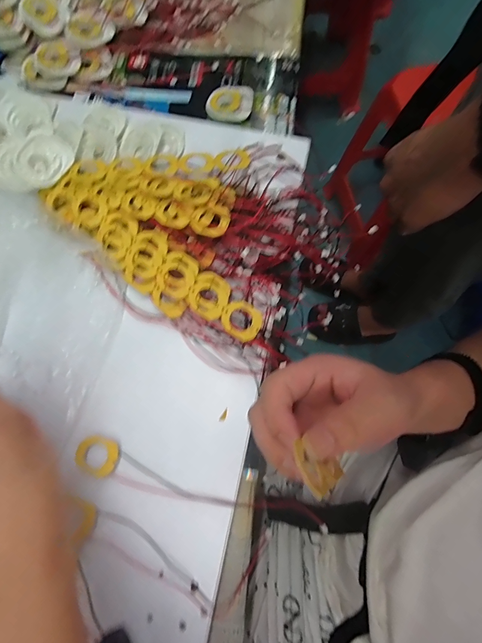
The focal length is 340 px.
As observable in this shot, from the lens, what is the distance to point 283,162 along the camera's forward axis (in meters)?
0.396

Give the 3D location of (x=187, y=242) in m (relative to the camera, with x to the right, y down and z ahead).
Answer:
(-0.056, -0.082, 0.355)

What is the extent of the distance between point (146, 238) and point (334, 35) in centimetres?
144.2

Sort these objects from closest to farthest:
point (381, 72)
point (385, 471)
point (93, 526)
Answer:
point (93, 526) → point (385, 471) → point (381, 72)

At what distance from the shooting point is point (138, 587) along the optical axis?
29.5 cm

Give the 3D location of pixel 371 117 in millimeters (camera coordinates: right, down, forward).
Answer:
(340, -533, 899)

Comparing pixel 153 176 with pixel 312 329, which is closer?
pixel 153 176

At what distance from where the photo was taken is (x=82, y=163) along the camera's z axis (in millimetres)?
381

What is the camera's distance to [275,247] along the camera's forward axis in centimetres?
36.7

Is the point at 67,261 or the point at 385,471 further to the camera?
the point at 385,471

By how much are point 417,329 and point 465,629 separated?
88.8 centimetres

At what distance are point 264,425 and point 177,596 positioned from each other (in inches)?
7.51

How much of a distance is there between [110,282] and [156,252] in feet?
0.202

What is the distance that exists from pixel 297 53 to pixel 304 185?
0.759ft

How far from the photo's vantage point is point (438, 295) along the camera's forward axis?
0.604 metres

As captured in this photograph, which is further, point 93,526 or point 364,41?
point 364,41

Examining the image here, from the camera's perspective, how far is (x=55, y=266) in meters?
0.357

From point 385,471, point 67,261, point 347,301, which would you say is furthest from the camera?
point 347,301

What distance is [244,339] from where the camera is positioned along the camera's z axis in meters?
0.334

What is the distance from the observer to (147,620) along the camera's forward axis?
28.7 centimetres

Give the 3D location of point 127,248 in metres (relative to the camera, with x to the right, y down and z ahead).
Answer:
(-0.116, -0.074, 0.352)

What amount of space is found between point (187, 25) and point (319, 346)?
86.6cm

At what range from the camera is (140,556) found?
0.299m
